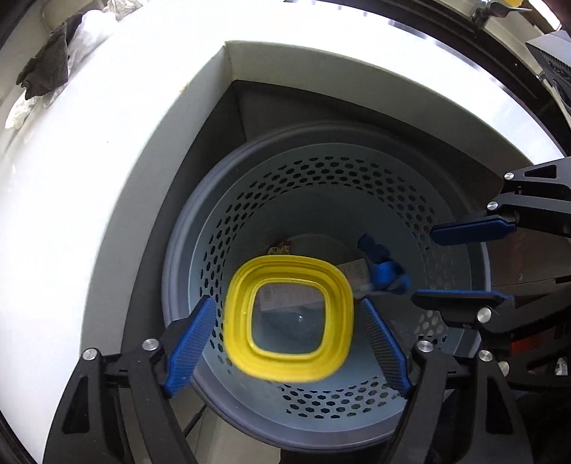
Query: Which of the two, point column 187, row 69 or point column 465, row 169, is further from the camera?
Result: point column 465, row 169
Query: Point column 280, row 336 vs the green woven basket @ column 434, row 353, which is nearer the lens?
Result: I can't tell, because I don't see any green woven basket.
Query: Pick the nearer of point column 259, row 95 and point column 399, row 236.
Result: point column 259, row 95
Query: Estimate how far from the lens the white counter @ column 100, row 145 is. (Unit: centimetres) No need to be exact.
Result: ~9 cm
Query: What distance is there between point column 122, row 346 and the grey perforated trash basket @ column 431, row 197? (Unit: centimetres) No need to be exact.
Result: ~27 cm
